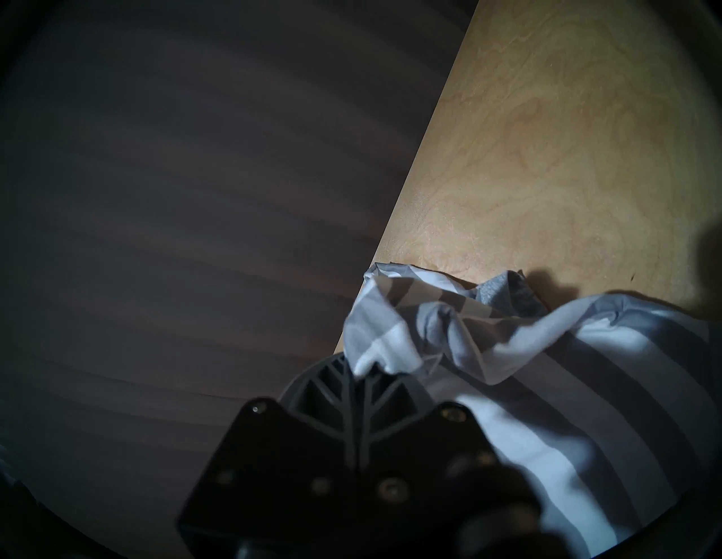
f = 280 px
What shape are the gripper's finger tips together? Together the finger tips form a rounded, fan-like shape.
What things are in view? A black gripper, a striped grey and white cloth, a light wooden surface and a dark area to the left are in view.
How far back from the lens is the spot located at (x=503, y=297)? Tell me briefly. About 14.9 cm from the camera.
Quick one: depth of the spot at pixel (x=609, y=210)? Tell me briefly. Somewhere near 11.9 cm.
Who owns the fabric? I can't tell from the photo who owns the fabric.
